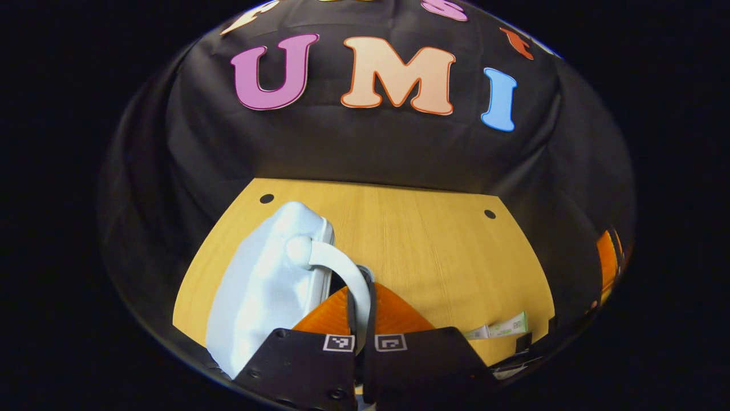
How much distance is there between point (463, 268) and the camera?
1.359 feet

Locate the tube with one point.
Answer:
(502, 327)

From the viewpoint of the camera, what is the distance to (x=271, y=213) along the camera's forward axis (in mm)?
541

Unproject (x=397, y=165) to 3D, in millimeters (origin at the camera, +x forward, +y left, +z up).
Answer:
(607, -116, 171)

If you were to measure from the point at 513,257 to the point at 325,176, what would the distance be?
0.748m

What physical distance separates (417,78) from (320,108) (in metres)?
0.306

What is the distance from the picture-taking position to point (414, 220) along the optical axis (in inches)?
21.80

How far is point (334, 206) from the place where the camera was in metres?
0.583

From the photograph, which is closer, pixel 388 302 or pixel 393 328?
pixel 393 328

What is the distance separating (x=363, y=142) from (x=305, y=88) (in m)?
0.269

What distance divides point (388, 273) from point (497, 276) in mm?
327

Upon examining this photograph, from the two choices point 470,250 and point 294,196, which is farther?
point 294,196

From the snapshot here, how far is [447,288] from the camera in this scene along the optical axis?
37.1 cm

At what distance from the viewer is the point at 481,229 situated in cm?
52.7

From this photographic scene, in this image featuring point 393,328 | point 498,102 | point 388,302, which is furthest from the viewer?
point 498,102

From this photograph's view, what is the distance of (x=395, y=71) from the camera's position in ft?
1.205

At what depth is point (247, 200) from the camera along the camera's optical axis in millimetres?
580

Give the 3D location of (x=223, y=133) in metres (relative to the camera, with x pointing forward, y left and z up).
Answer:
(0.490, 0.542, 0.328)
